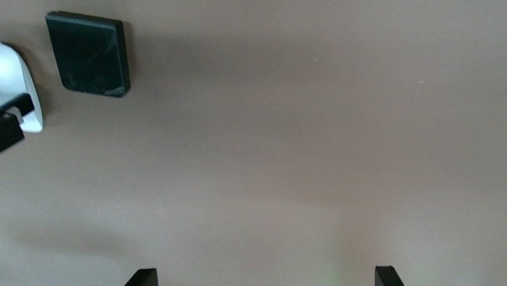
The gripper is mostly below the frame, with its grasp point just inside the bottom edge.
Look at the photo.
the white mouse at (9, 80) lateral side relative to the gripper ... left
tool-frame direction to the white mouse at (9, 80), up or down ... up
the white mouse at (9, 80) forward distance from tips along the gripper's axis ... 25.7 cm
